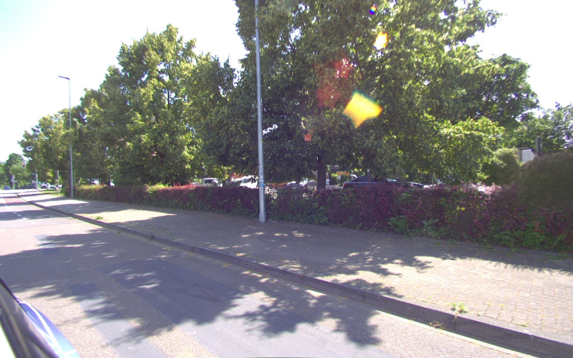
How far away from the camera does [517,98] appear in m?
16.7

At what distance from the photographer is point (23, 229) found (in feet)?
33.8

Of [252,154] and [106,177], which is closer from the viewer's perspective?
[252,154]

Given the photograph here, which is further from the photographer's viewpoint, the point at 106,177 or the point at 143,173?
the point at 106,177

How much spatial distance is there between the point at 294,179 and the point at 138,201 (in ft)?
28.7

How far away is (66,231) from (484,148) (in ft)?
42.0

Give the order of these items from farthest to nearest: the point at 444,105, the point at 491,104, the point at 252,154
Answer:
1. the point at 491,104
2. the point at 252,154
3. the point at 444,105

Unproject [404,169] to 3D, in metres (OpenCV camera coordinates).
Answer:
(3.12, -0.20, 7.59)

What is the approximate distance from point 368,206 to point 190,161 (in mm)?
12790

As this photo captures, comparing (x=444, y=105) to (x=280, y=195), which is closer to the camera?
(x=444, y=105)

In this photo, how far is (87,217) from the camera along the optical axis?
12197 mm

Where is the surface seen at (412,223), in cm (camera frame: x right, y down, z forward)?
(281, 94, 639)

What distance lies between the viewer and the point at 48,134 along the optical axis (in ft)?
124

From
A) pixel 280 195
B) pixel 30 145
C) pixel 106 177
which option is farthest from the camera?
pixel 30 145

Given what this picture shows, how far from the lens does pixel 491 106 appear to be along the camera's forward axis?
17.2 metres

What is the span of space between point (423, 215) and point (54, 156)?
4394cm

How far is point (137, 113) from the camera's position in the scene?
1866 cm

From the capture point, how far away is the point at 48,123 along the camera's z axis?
37.6 metres

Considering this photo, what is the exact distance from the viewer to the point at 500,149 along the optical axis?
10673 mm

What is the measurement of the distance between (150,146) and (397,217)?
13.8 metres

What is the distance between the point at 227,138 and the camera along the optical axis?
12.4m

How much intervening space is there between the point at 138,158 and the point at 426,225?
14591 mm

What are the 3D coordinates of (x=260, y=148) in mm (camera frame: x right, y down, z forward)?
(-740, -998, 10372)
